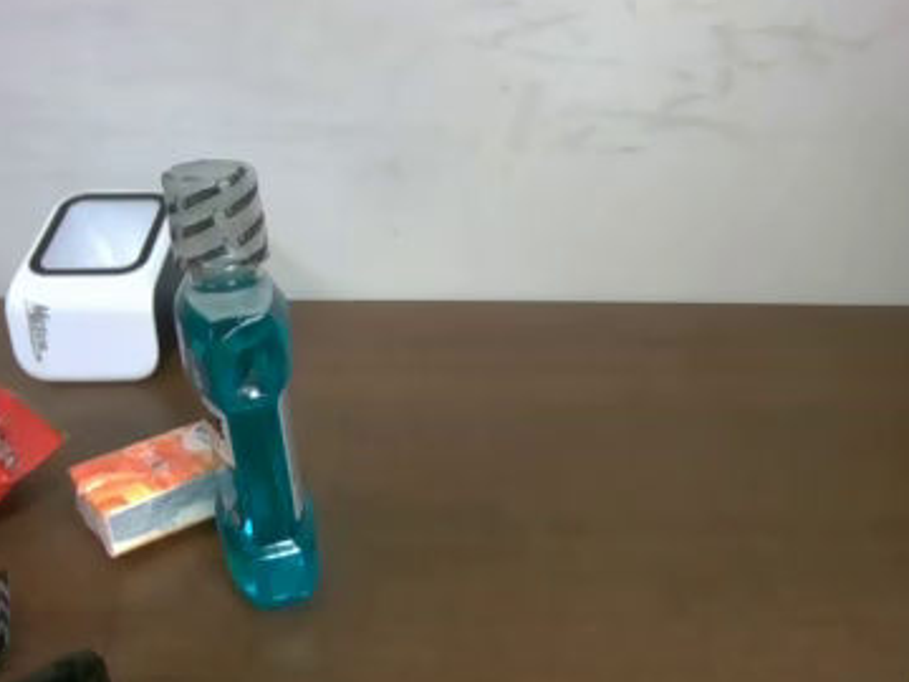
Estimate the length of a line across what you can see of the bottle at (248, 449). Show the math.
Physical size ≈ 17.8 cm
Endpoints: (212, 159), (269, 607)
Size in the image = sqrt((269 - 212)^2 + (607 - 159)^2) = 452 px
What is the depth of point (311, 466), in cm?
43.4
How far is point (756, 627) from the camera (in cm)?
33.3
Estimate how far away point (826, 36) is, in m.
0.532
